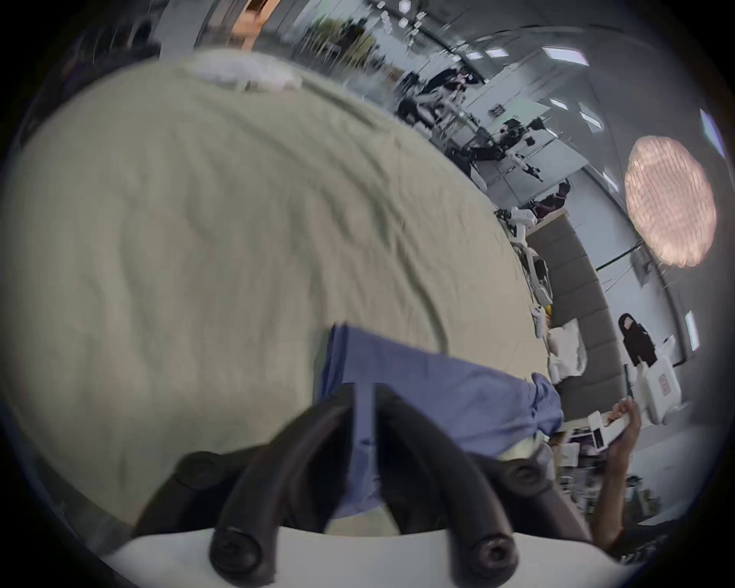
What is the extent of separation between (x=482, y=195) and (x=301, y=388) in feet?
3.679

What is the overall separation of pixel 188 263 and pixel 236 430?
4.59 inches

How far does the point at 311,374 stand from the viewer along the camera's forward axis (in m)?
0.144

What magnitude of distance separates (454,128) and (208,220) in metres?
4.432

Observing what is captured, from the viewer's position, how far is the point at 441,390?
8.49 inches

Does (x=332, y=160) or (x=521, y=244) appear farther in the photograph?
(x=521, y=244)

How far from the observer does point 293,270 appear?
168 millimetres

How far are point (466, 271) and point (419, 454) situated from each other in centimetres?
36.5

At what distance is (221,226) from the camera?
0.470 feet

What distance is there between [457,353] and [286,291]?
0.720ft

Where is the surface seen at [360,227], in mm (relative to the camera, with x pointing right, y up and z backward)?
(-9, 76, -237)

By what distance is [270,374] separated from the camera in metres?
0.127

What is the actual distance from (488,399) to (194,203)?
0.417 m

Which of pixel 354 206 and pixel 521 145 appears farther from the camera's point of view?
pixel 521 145

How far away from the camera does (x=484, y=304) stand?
367 millimetres

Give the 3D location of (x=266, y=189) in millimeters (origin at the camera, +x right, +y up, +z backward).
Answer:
(-100, 104, -182)

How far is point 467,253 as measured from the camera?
409mm

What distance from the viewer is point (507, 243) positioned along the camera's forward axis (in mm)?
778

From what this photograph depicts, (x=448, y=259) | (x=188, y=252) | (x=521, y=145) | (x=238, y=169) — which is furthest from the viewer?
(x=521, y=145)

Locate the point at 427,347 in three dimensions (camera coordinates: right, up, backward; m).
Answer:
(0.065, -0.058, -0.228)

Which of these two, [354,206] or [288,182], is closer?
[288,182]

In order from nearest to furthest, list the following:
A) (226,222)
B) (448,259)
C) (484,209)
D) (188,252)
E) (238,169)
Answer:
(188,252)
(226,222)
(238,169)
(448,259)
(484,209)

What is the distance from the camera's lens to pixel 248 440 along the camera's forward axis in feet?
0.329
